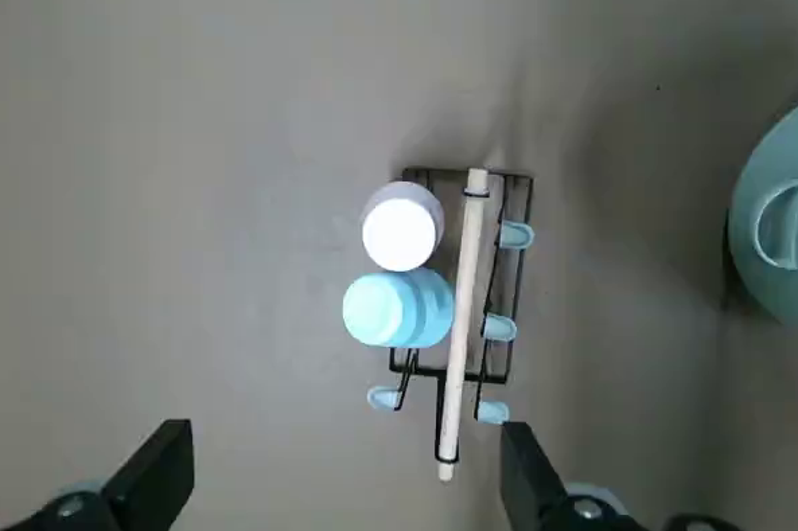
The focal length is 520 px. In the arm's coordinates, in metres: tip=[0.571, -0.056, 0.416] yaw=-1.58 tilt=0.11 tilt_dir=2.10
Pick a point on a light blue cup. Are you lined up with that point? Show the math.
Light blue cup: pixel (392, 308)
Going straight down, the gripper lands at: (404, 265)
Error right in the picture ≈ -0.010 m
Error up in the picture ≈ -0.034 m
Picture right, in the arm's axes = (cos(yaw), sin(yaw)) = (cos(-1.58), sin(-1.58)) = (-0.009, -1.000)
Picture up, in the arm's axes = (-sin(yaw), cos(yaw)) = (1.000, -0.009)
Move = error right * picture right + error up * picture up = -0.010 * (-0.009, -1.000) + (-0.034) * (1.000, -0.009) = (-0.034, 0.010) m
New position = tip + move = (0.571, -0.056) + (-0.034, 0.010) = (0.537, -0.046) m
Distance to move = sqrt((-0.034)^2 + 0.010^2) = 0.035 m
Lined up (within 0.02 m)? 0.035 >= 0.02, so no
